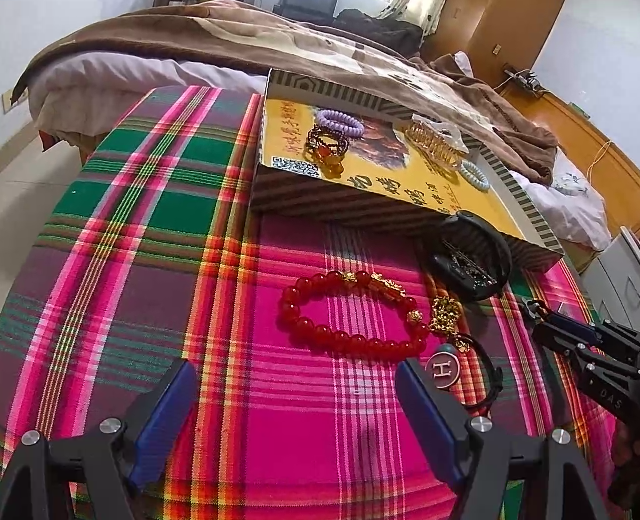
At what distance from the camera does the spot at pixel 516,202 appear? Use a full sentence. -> The spot at pixel 516,202 appears at a camera distance of 34.0 cm.
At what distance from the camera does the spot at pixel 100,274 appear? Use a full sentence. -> The distance between the camera and the spot at pixel 100,274 comes out to 12.7 cm.
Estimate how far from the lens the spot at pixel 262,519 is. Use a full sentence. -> Looking through the camera, the spot at pixel 262,519 is about 8.5 cm away.
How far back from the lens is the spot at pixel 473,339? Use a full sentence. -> The spot at pixel 473,339 sits 17.8 cm from the camera.
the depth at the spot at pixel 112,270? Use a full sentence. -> The distance between the camera and the spot at pixel 112,270 comes out to 13.1 cm.
